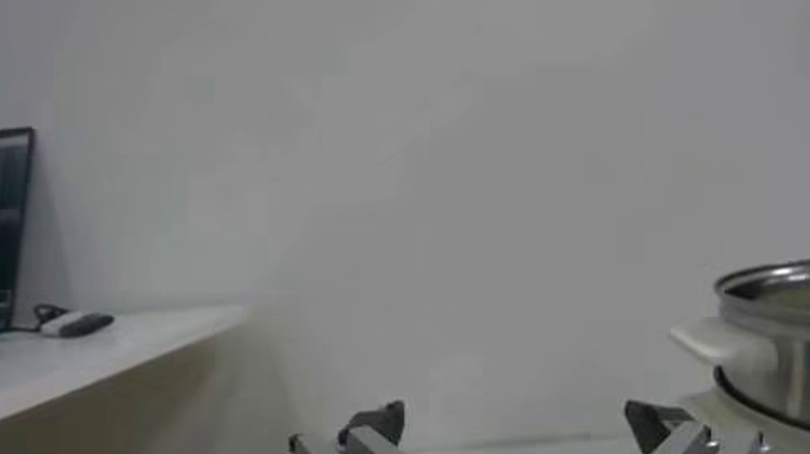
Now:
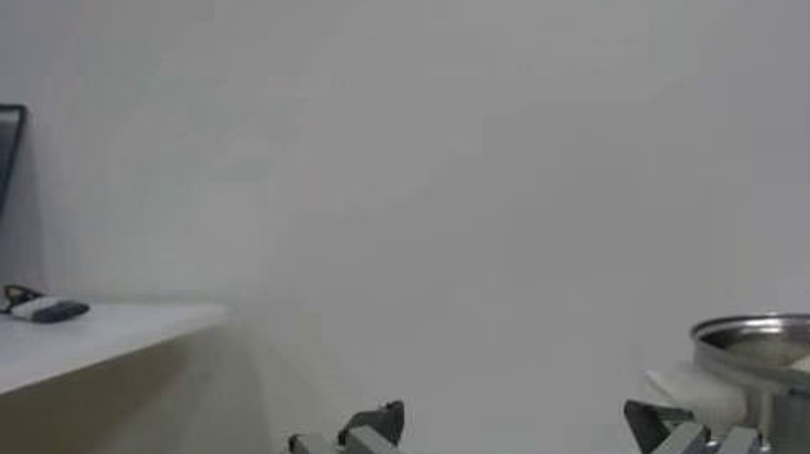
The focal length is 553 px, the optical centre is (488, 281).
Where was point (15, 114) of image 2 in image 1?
[25, 137]
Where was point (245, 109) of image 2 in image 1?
[244, 107]
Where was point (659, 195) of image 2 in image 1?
[673, 150]
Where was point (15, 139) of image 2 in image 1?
[28, 161]
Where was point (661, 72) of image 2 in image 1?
[663, 21]
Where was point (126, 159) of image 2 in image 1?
[134, 170]
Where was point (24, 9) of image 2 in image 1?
[19, 30]
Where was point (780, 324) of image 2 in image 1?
[809, 270]
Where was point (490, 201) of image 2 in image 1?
[498, 174]
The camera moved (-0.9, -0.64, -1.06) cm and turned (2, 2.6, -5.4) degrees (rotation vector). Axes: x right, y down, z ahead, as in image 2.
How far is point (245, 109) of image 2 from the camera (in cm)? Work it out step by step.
In image 1: (244, 107)
Lens distortion: small
Corrected for the turn = (244, 107) rotated by (-2, -2.6, 5.4) degrees = (233, 101)
Parallax in x = 233 - 245 = -12 px
Pixels from centre = 233 - 488 = -255 px
Depth = (focal length × move right - pixels from centre × move ahead) / parallax = (553 × (-0.9) - (-255) × (-1.06)) / (-12) = (-497.7 - 270.3) / (-12) = -768 / (-12) = 64.0 cm
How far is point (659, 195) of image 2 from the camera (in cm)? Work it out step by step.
In image 1: (673, 150)
Lens distortion: small
Corrected for the turn = (673, 150) rotated by (-2, -2.6, 5.4) degrees = (655, 188)
Parallax in y = 188 - 195 = -7 px, too small to triangulate
Depth by eye ≈ 66.6 cm
